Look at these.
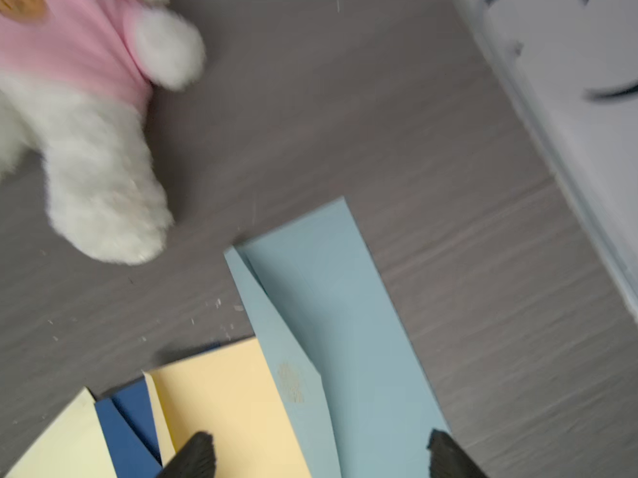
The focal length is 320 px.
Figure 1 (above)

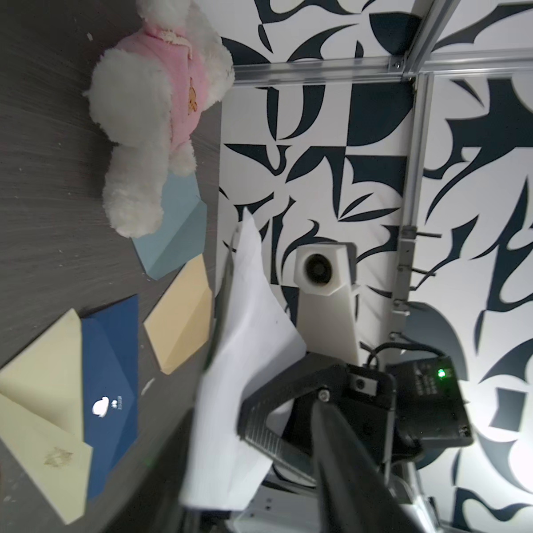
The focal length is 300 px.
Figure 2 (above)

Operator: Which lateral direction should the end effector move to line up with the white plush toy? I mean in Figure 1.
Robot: Left.
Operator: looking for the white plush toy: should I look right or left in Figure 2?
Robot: Left.
